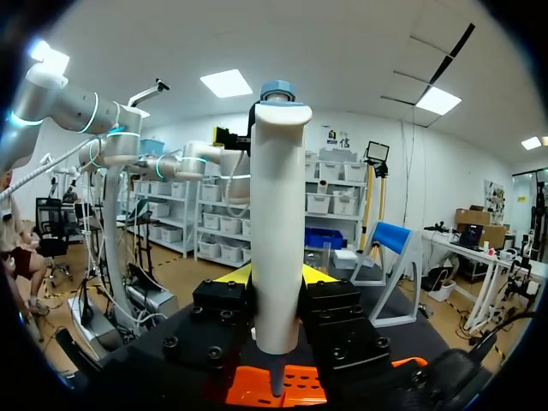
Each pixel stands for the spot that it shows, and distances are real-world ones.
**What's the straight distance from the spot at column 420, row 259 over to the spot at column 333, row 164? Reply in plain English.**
The straight-line distance between the spot at column 420, row 259 and the spot at column 333, row 164 is 196.2 cm.

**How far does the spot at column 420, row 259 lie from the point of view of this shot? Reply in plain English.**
The range from the camera to the spot at column 420, row 259 is 32.4 cm.

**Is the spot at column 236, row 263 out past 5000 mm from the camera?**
No

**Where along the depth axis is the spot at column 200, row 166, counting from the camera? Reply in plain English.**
The z-distance from the camera to the spot at column 200, row 166 is 78.2 cm.

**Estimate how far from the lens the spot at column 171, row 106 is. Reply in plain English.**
In camera coordinates, the spot at column 171, row 106 has a depth of 269.1 cm.

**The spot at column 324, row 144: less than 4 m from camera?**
Yes

